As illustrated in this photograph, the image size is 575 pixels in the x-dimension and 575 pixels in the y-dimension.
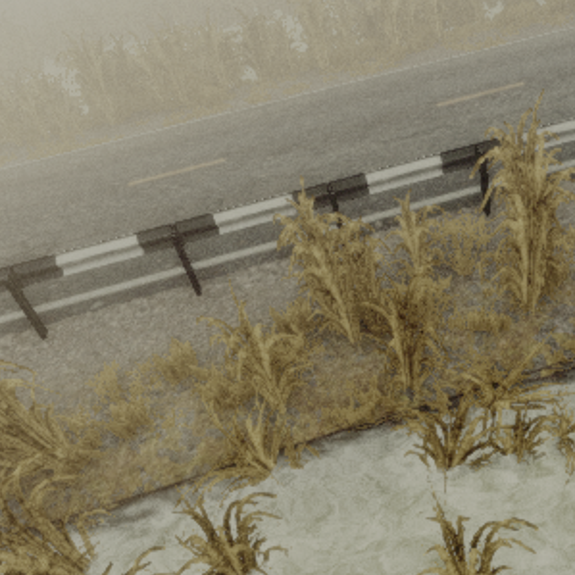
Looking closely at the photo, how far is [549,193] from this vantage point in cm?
602

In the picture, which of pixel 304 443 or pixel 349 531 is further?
pixel 304 443

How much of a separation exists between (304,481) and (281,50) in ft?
49.5

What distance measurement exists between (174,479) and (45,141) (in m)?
13.5

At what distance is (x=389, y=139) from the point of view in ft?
35.7

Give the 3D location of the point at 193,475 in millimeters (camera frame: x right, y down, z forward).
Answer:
(-853, 1811, 6004)

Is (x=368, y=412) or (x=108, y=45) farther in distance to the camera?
(x=108, y=45)

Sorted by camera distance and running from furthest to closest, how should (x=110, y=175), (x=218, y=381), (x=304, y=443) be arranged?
1. (x=110, y=175)
2. (x=218, y=381)
3. (x=304, y=443)

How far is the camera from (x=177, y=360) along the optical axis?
6.92 meters

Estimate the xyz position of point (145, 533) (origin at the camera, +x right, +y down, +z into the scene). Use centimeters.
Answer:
(-128, 231, 591)

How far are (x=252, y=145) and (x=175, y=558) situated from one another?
329 inches

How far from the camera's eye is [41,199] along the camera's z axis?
12591 millimetres

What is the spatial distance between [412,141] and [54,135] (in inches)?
423

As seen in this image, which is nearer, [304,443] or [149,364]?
[304,443]

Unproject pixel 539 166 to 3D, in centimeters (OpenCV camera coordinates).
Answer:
(237, -114, 555)

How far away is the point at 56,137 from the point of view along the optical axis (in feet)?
57.5

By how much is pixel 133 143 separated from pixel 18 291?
6.98 m

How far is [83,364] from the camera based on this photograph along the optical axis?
7874mm

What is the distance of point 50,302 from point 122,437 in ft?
10.9

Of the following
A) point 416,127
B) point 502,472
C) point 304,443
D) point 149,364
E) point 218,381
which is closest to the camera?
point 502,472

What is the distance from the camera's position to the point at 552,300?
20.7ft

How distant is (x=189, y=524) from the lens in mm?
5870

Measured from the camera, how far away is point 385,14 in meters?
17.1
